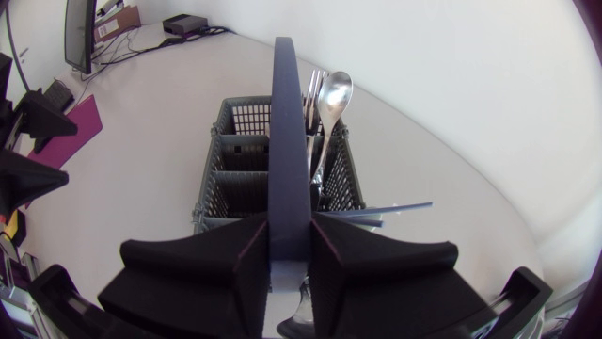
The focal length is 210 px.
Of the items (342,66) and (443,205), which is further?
(342,66)

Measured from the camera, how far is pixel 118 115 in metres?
0.390

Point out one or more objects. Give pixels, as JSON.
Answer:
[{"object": "basket handle", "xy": [288, 122]}]

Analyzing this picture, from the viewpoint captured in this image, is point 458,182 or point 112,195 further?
point 458,182

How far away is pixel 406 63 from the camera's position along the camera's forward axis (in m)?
0.419

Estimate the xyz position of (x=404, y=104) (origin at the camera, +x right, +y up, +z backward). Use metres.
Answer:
(0.288, 0.140, -0.483)

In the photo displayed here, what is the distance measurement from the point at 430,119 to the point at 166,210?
0.596 meters

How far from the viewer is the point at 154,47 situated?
606 millimetres

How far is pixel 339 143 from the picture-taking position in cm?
24.0

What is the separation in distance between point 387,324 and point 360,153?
0.380 metres

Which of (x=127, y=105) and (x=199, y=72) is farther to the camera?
(x=199, y=72)

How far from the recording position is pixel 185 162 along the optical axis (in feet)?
1.104

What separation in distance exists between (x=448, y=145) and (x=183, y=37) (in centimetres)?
95.6

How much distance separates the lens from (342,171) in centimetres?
22.0

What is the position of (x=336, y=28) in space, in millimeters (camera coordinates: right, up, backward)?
(114, 340, -477)

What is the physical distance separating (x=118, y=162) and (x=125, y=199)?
0.093m

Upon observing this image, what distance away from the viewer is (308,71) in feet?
1.826

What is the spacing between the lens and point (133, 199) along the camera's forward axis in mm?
279
